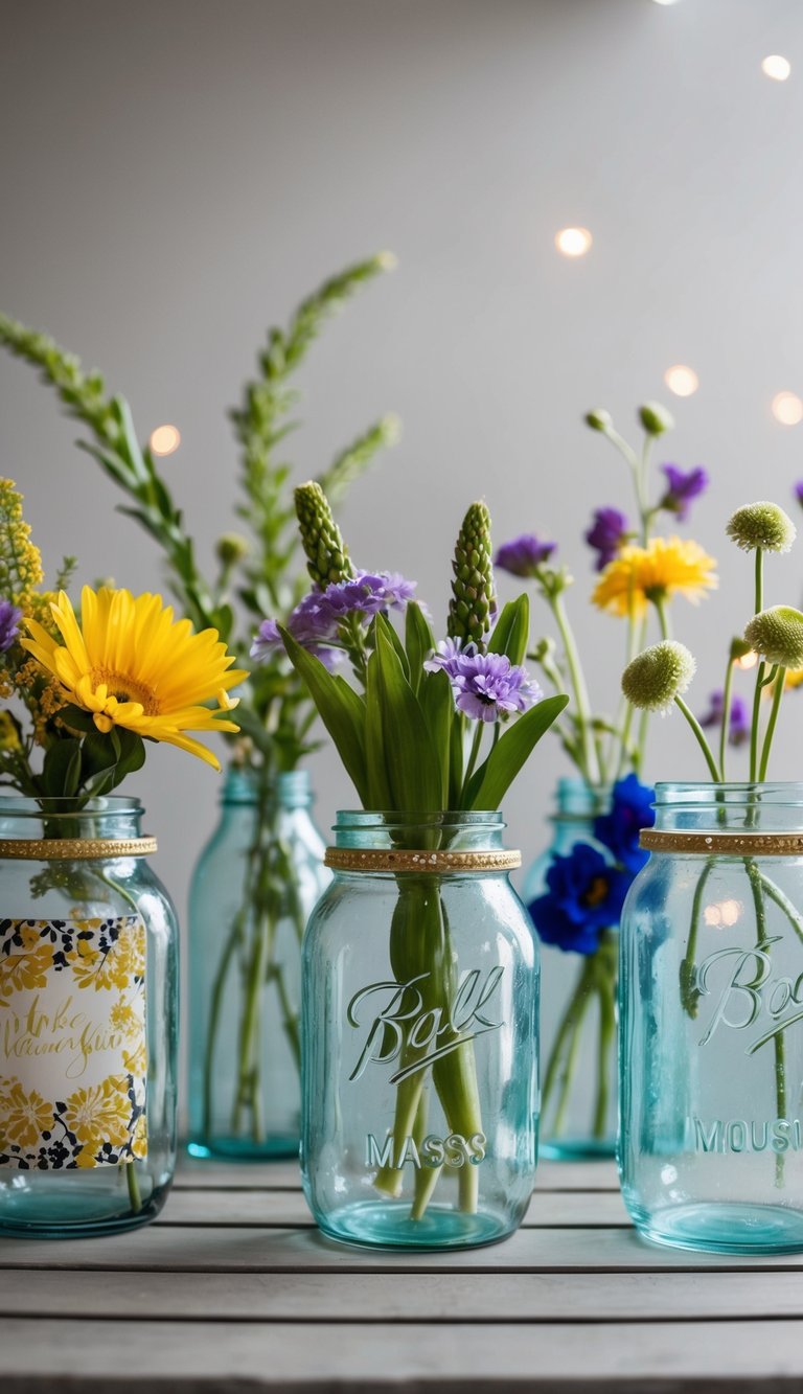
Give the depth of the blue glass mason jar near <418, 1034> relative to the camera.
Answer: The depth is 79.9 cm.
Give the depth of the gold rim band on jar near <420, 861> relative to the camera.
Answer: The depth is 79.7 cm.
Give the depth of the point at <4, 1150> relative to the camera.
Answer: The depth is 80.8 cm.
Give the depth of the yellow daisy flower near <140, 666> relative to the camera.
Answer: The depth is 81.4 cm.
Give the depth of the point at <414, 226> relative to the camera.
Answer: The depth is 110.9 cm.
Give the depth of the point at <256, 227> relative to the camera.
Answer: The depth is 110.4 cm.
